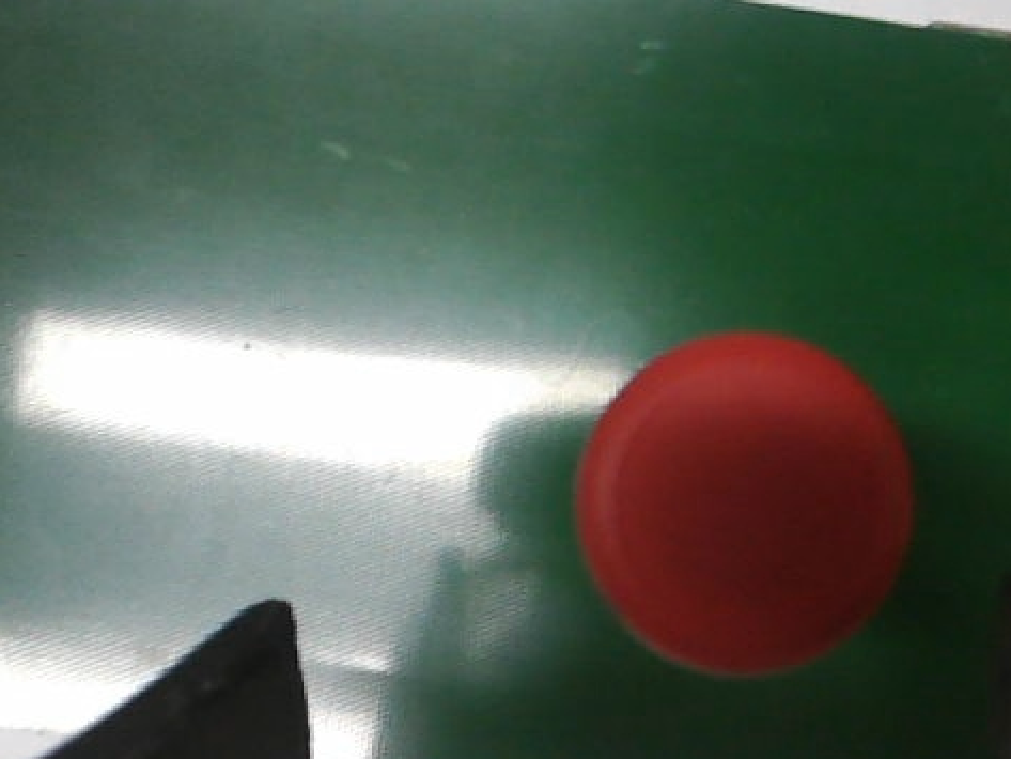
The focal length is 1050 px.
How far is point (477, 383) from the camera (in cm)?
19.3
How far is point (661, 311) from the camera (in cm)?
19.6
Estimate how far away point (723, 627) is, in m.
0.132
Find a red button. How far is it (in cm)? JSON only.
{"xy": [742, 509], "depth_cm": 13.4}
